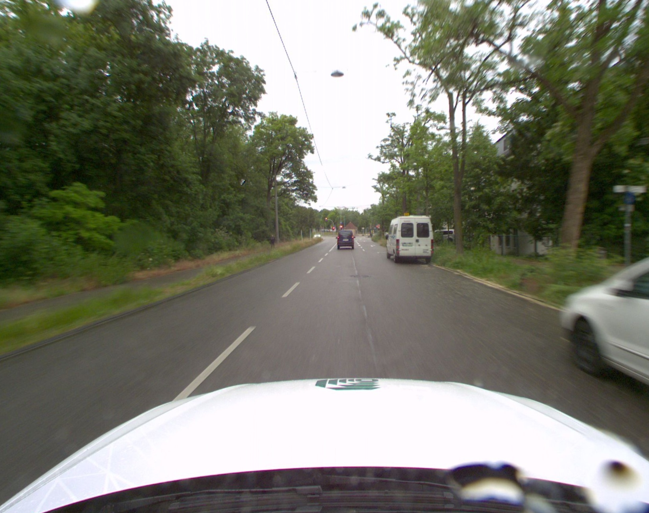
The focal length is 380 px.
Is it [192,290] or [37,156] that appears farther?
[37,156]

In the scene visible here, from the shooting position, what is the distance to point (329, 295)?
970cm

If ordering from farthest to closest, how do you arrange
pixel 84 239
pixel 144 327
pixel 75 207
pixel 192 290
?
pixel 75 207 > pixel 84 239 > pixel 192 290 > pixel 144 327

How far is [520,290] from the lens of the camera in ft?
32.6

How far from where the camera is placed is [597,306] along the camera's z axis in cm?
400

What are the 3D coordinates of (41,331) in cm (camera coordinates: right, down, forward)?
(-491, 127, 703)

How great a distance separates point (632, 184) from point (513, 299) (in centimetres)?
963

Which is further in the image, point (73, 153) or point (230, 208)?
point (230, 208)

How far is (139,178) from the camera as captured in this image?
71.2ft

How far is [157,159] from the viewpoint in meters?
21.5

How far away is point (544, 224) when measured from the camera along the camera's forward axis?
16194 mm

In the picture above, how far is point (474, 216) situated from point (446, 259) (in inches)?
438

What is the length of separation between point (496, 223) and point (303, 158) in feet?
121

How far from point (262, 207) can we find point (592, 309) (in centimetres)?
5129

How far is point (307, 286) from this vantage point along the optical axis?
1165cm

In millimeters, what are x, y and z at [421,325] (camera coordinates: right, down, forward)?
(1624, 1113, 6353)

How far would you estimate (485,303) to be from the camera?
8399mm

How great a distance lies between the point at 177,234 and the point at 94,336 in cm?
2462

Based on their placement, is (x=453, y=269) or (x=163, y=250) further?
(x=163, y=250)

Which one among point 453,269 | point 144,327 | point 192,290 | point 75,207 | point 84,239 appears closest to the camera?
point 144,327

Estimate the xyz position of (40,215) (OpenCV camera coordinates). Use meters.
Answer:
(-12.39, -1.79, 17.38)

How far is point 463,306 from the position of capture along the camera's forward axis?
804 centimetres

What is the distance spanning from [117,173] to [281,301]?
60.7 ft
